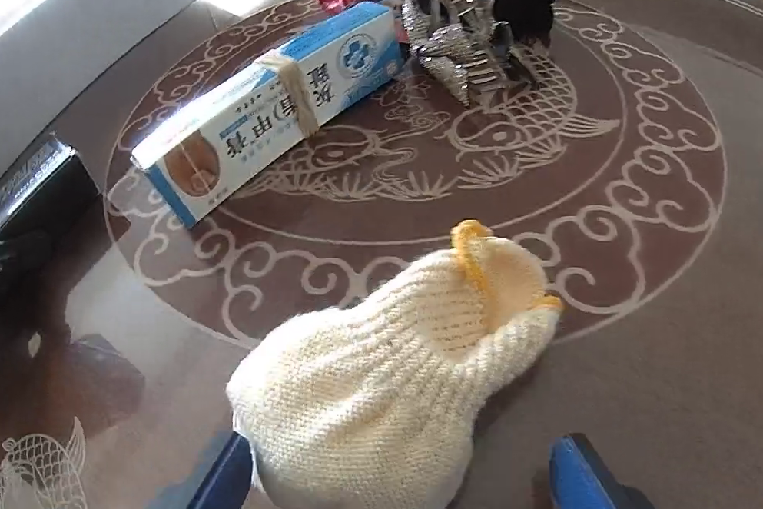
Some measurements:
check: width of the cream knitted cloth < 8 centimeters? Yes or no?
yes
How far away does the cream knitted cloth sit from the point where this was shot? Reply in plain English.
Somewhere near 11.2 centimeters.
